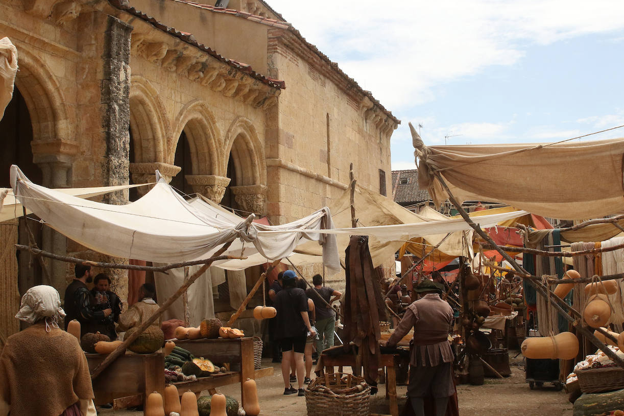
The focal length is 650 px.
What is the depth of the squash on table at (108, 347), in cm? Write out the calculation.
Opposite edges: (94, 343), (122, 342)
Real size ≈ 24.4 cm
Size in pixels = √((122 - 94)² + (343 - 342)²) = 28 px
Depth = focal length × real size / size in pixels = 650 × 24.4 / 28 = 566.4 cm
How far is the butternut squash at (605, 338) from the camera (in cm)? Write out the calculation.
Opposite edges: (594, 330), (618, 336)
Real size ≈ 19.8 cm
Size in pixels = √((618 - 594)² + (336 - 330)²) = 25 px
Depth = focal length × real size / size in pixels = 650 × 19.8 / 25 = 514.8 cm
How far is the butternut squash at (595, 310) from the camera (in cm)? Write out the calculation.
Opposite edges: (597, 294), (597, 327)
Real size ≈ 22.7 cm
Size in pixels = 327 - 294 = 33 px
Depth = focal length × real size / size in pixels = 650 × 22.7 / 33 = 447.1 cm
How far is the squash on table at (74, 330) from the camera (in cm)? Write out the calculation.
Opposite edges: (78, 321), (78, 341)
Real size ≈ 16.8 cm
Size in pixels = 341 - 321 = 20 px
Depth = focal length × real size / size in pixels = 650 × 16.8 / 20 = 546.0 cm
